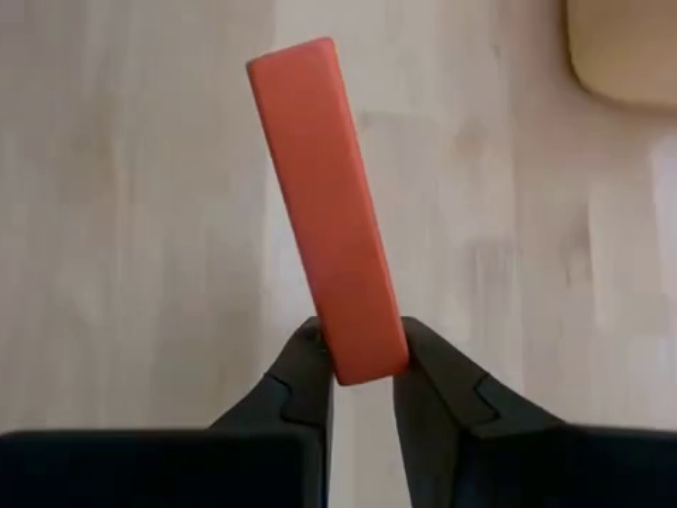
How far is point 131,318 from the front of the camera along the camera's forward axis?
20.4cm

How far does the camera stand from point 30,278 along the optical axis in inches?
7.74

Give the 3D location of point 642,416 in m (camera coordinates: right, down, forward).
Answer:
(0.166, 0.089, 0.256)

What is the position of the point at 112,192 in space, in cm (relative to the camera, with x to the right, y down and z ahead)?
(-10.7, -2.9, 21.0)

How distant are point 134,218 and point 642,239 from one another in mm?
282

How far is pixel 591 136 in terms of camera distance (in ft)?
0.913

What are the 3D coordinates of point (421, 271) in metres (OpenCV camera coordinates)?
(0.042, 0.009, 0.240)

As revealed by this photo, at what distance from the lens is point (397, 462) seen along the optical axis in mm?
221

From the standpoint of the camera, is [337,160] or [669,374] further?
[669,374]

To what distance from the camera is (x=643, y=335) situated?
0.264m

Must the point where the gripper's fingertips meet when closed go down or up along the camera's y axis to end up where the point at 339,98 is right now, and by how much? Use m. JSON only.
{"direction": "up", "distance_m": 0.044}

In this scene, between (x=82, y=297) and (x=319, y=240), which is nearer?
(x=319, y=240)

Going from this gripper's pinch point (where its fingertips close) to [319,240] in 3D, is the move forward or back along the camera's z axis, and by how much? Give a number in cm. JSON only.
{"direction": "back", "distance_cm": 3.1}

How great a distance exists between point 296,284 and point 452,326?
0.274 feet

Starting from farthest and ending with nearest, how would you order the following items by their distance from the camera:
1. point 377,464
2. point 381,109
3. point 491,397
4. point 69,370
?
point 381,109, point 377,464, point 69,370, point 491,397

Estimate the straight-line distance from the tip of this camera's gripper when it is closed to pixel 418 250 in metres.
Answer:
0.138

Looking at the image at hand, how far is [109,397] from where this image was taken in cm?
19.7

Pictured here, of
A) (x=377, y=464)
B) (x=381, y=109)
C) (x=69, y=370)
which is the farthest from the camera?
(x=381, y=109)

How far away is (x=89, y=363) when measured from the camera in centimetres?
19.7

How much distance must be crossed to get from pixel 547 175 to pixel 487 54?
0.079m

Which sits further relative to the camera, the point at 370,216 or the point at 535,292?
the point at 535,292

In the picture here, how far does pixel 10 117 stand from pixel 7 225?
0.051 m

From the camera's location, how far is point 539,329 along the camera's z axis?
250 millimetres

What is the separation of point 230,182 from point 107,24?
0.330 feet

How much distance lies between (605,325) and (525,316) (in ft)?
0.164

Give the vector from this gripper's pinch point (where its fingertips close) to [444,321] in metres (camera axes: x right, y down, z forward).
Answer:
(0.049, 0.016, 0.129)

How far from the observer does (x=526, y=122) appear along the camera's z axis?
0.885 ft
